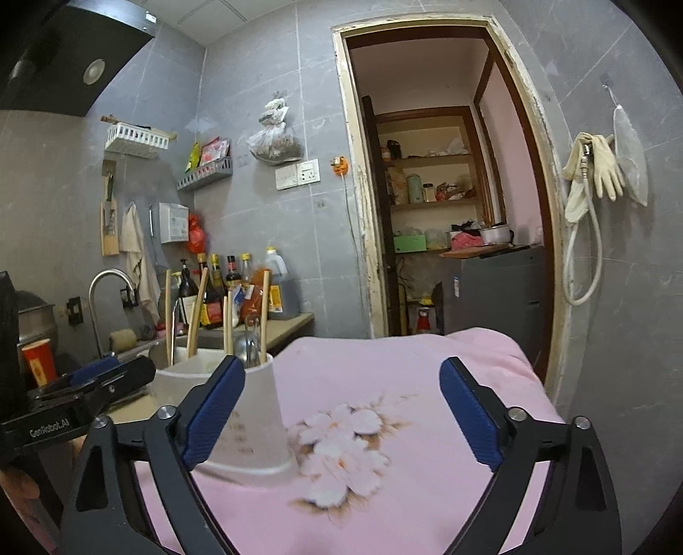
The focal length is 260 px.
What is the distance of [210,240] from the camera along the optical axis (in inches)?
41.13

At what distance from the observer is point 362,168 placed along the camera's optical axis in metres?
0.84

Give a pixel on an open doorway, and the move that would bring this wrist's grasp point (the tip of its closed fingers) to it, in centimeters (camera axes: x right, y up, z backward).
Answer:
(444,214), offset (87.0, 62.1, -186.2)

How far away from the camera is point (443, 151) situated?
6.240 ft

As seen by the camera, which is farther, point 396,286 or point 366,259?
point 396,286

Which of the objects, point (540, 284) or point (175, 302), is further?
point (540, 284)

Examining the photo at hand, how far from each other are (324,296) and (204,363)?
672 mm

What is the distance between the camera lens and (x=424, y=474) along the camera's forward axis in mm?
194

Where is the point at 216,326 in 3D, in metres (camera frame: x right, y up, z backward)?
(-0.431, -0.146, -0.849)

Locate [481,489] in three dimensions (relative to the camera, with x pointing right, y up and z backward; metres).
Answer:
(0.125, -0.180, -0.152)

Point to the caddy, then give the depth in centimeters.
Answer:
[252,419], 19.4 centimeters

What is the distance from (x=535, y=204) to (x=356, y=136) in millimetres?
1023

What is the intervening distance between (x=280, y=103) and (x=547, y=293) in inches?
50.18

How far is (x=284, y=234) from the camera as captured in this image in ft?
3.07

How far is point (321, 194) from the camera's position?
2.885ft

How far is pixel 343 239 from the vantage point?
2.903 ft

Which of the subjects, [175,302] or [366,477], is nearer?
[366,477]

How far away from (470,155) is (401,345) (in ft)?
6.46

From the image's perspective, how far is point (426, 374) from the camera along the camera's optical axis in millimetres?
390
